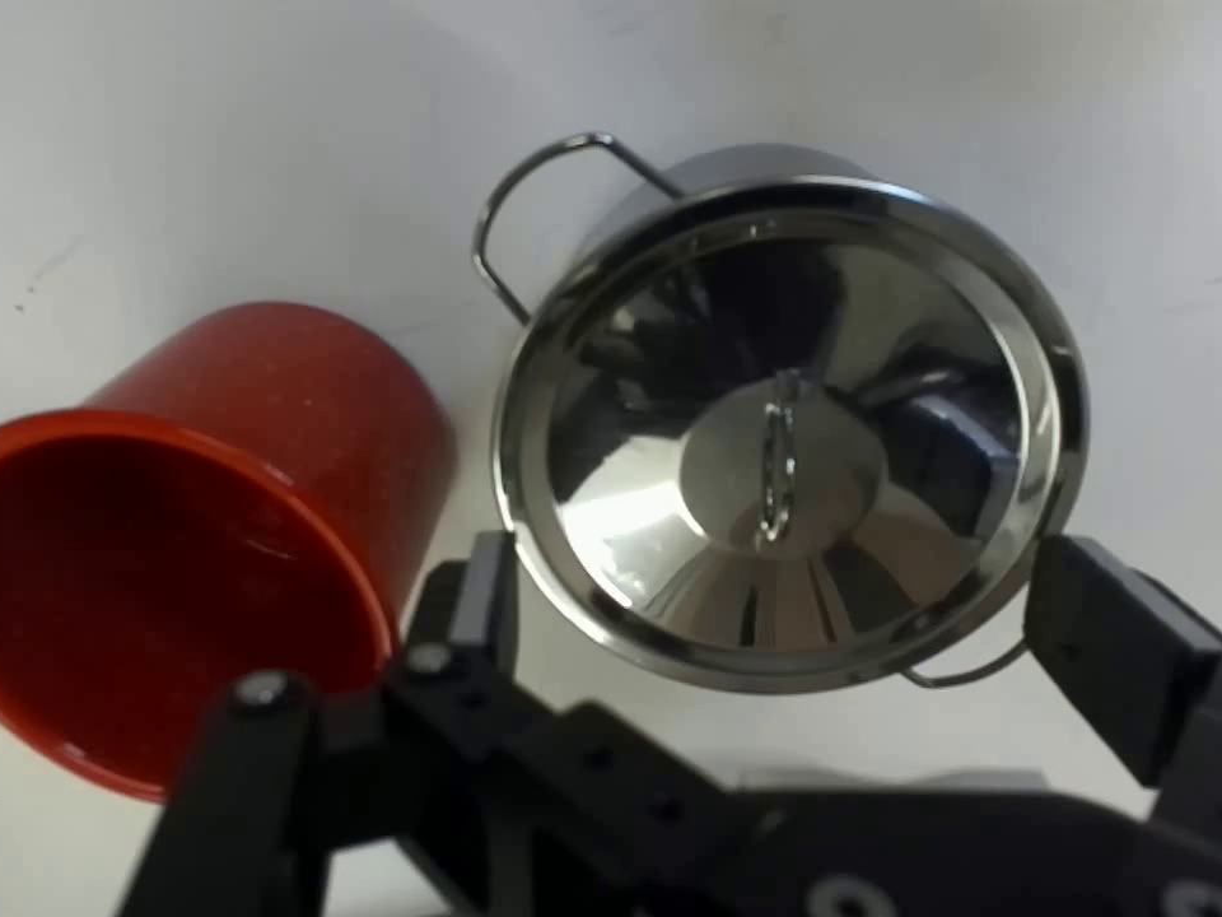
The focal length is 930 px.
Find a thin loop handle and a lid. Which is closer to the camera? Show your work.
Thin loop handle: pixel (589, 138), depth ≈ 20.5 cm
Lid: pixel (793, 412), depth ≈ 15.9 cm
Comparison: 15.9 < 20.5
Closer to the camera: lid
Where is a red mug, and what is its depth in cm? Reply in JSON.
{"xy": [171, 533], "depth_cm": 24.4}
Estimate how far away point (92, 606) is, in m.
0.213
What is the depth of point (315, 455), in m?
0.173
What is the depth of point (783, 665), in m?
0.179
